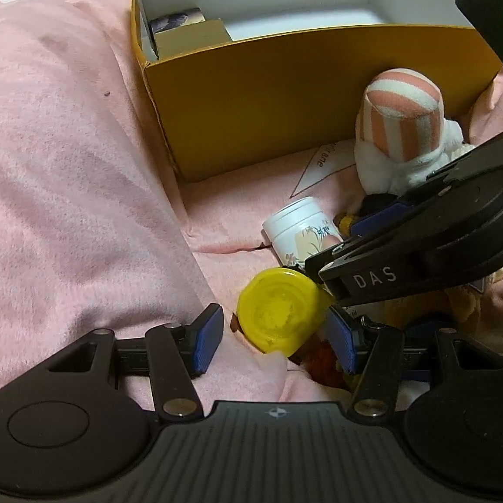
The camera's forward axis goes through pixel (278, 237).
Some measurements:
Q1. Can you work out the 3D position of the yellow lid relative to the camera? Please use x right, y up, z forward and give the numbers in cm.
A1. (0.2, -4.0, 17.1)

